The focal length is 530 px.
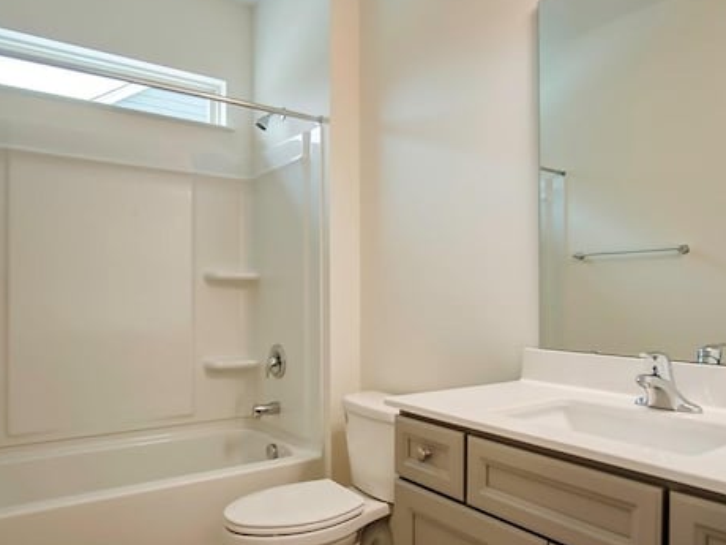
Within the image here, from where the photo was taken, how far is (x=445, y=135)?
1965 mm

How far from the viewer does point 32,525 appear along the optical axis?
166 cm

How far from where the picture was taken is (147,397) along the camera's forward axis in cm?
263

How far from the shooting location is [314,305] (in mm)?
2385

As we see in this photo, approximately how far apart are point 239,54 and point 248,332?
155 cm

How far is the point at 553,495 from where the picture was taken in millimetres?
972

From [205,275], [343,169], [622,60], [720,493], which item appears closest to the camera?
[720,493]

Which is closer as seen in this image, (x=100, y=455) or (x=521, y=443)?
(x=521, y=443)

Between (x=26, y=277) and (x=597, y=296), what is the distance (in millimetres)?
2327

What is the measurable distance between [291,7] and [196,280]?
1.46 metres

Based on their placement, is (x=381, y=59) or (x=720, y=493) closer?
(x=720, y=493)

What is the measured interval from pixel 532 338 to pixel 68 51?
2.51 metres

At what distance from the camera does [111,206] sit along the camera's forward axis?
258 centimetres

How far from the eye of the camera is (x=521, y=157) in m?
1.70

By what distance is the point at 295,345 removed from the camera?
2.50m

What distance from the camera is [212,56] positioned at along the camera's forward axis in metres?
2.93

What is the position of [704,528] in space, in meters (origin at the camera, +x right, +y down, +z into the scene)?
(0.50, 0.38, 0.76)

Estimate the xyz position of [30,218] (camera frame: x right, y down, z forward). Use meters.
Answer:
(-1.47, -0.24, 2.39)

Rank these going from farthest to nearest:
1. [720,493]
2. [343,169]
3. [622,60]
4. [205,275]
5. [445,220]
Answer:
1. [205,275]
2. [343,169]
3. [445,220]
4. [622,60]
5. [720,493]

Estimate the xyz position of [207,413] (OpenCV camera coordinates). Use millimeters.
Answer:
(-814, 740, 2777)

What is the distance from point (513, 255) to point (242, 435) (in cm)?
178

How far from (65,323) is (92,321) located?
0.36 ft

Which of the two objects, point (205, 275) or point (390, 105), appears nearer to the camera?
point (390, 105)
